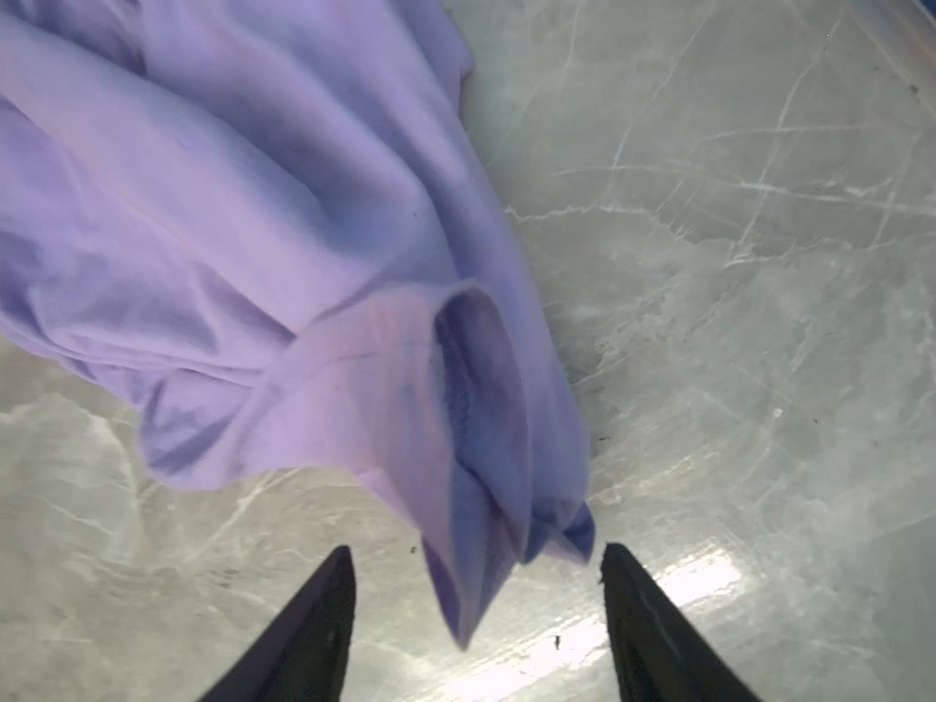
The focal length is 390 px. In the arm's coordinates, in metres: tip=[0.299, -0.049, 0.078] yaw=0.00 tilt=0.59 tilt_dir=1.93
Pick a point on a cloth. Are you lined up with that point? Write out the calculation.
Cloth: at (229, 230)
Going straight down, the gripper lands at: (514, 484)
Gap right in the image ~ -0.080 m
Gap up in the image ~ 0.085 m
Image right, in the arm's axes = (cos(yaw), sin(yaw)) = (cos(0.00), sin(0.00)) = (1.000, 0.000)
Image up, in the arm's axes = (-sin(yaw), cos(yaw)) = (0.000, 1.000)
Move = gap right * image right + gap up * image up = -0.080 * (1.000, 0.000) + 0.085 * (0.000, 1.000) = (-0.080, 0.085) m
New position = tip + move = (0.299, -0.049) + (-0.080, 0.085) = (0.219, 0.036) m
Length of the move = sqrt((-0.080)**2 + 0.085**2) = 0.117 m
Lined up (within 0.02 m)? 0.117 >= 0.02, so no
